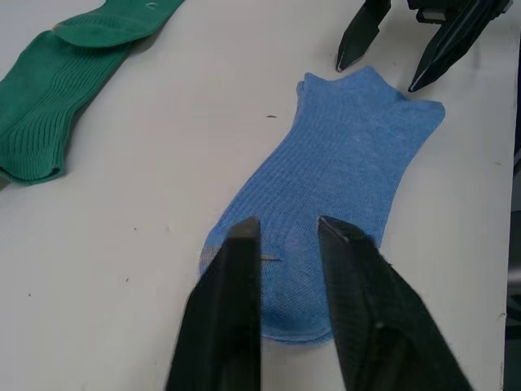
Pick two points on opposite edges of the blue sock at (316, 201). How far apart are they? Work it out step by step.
Actual size ≈ 7.8 cm
Opposite edges: (256, 170), (382, 235)
Apparent size = √((382 − 256)² + (235 − 170)²) = 142 px
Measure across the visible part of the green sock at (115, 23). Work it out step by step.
Actual size ≈ 9.1 cm
Opposite edges: (59, 23), (163, 23)
Apparent size = 163 − 59 = 104 px
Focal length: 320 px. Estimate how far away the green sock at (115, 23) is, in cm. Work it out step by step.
Distance from the camera = focal length × actual size ÷ apparent size = 320 × 9.1 ÷ 104 = 28.0 cm
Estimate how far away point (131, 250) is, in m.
0.166
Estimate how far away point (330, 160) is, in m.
0.198
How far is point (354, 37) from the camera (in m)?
0.264
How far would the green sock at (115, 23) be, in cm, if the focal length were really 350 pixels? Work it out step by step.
Distance from the camera = focal length × actual size ÷ apparent size = 350 × 9.1 ÷ 104 = 30.6 cm
